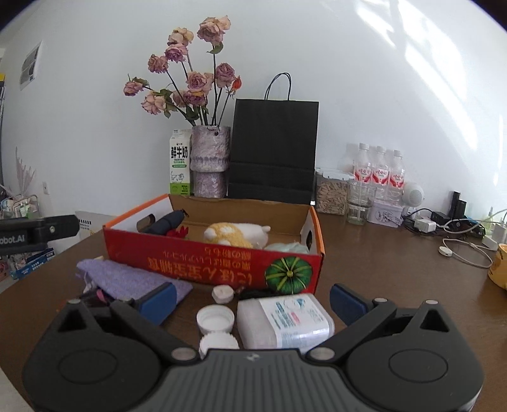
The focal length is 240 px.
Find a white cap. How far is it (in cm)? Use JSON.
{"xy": [222, 293], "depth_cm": 29.2}
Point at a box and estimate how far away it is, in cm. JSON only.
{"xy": [180, 140], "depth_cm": 71.8}
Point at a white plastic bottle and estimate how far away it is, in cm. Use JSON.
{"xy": [361, 163], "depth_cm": 65.5}
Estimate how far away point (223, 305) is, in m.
0.283
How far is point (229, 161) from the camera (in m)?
0.733
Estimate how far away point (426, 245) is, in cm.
48.4
